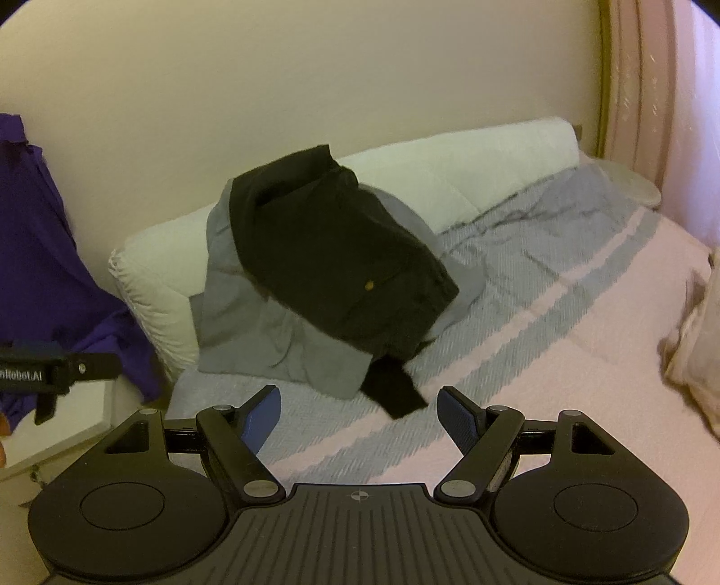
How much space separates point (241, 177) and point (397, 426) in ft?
1.694

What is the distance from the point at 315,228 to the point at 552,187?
74.5 centimetres

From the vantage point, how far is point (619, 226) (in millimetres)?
700

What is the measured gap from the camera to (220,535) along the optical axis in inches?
1.67

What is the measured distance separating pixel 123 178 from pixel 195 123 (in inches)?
7.40

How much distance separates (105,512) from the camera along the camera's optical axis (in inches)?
1.51

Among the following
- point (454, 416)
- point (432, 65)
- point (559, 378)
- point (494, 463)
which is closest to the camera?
point (494, 463)

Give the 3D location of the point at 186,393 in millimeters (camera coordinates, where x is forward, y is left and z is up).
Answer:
(582, 324, -174)

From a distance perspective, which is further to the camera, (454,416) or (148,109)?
(148,109)

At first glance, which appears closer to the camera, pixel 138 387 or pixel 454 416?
pixel 454 416

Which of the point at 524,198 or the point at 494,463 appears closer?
the point at 494,463

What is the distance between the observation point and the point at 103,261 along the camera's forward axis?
594 millimetres

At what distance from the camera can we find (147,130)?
507 millimetres

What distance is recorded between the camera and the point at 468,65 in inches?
28.17

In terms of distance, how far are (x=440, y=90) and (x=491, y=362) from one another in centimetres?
71.0

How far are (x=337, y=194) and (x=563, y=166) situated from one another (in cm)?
83.4

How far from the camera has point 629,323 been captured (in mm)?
489

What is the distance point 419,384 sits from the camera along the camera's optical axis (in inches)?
20.35

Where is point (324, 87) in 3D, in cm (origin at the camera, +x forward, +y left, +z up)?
(62.3, 6.0, 48.3)

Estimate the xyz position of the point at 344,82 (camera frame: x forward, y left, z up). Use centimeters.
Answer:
(63.3, 1.4, 50.8)

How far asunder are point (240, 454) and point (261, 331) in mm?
548

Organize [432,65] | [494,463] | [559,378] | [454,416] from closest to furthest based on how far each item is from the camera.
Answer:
1. [494,463]
2. [454,416]
3. [559,378]
4. [432,65]

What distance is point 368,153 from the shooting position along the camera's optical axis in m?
0.686
